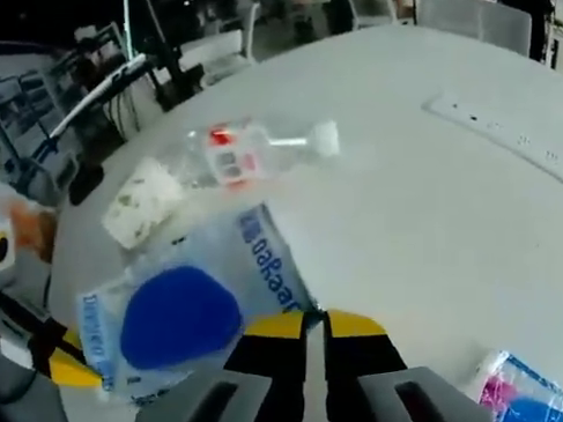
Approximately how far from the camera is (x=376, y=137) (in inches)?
8.89

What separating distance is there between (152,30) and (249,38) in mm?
912

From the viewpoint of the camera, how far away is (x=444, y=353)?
9.6cm

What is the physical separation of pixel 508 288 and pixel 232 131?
9.44 inches

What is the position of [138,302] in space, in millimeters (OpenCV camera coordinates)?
(-118, 74, 165)

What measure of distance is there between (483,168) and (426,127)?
0.080m

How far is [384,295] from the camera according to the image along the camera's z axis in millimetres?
131

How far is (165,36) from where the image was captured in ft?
1.482

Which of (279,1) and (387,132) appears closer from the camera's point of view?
(387,132)

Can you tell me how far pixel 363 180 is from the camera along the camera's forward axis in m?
0.193

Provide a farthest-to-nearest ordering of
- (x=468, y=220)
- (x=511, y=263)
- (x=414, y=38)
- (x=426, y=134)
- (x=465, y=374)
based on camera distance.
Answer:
1. (x=414, y=38)
2. (x=426, y=134)
3. (x=468, y=220)
4. (x=511, y=263)
5. (x=465, y=374)

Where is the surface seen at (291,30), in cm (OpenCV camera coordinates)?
(9.7, -310.4, 339.7)

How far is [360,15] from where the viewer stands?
65.74 inches

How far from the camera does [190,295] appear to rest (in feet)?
0.520

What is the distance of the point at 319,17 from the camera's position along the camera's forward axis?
9.607 ft

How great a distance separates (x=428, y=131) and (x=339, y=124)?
0.326ft

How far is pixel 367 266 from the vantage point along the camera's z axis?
0.147m

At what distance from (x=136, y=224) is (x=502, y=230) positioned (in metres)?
0.300

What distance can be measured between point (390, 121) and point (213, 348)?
0.876 feet

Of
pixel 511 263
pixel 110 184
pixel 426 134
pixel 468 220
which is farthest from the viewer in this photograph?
pixel 110 184

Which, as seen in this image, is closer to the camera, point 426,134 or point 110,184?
point 426,134

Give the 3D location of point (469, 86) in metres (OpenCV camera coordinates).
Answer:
(0.283, -0.192, 0.255)

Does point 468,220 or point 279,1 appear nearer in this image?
point 468,220
